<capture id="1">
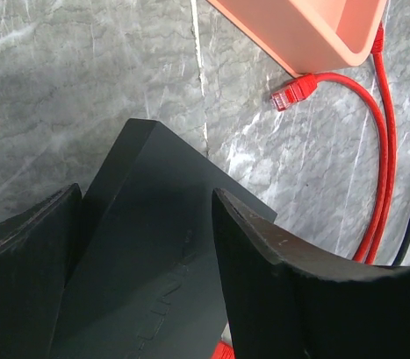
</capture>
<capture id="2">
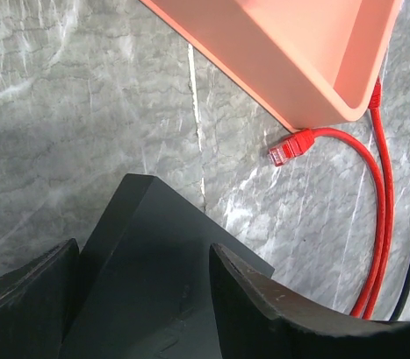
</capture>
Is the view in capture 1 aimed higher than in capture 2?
no
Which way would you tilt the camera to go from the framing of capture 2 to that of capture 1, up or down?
down
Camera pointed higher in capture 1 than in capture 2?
no
